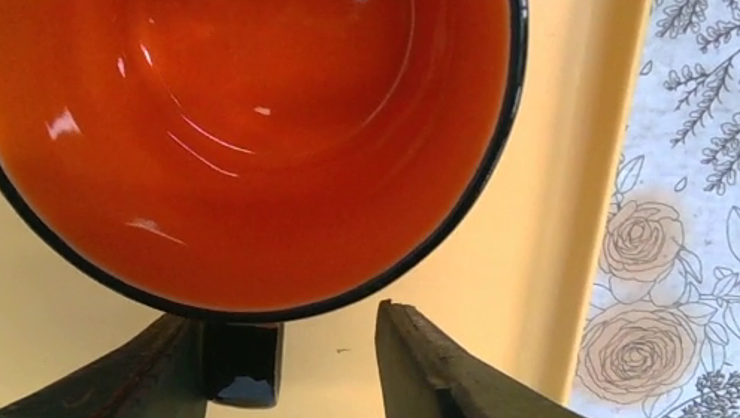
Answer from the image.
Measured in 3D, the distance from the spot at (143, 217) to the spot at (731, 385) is 0.21 m.
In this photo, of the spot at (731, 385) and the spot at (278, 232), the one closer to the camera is the spot at (278, 232).
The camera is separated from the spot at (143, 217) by 0.12 m.
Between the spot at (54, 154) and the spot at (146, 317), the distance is 0.11 m.
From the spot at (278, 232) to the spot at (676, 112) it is 0.13 m.
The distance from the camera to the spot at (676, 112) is 0.19 m.
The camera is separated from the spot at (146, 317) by 0.20 m.
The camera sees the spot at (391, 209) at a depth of 0.12 m.
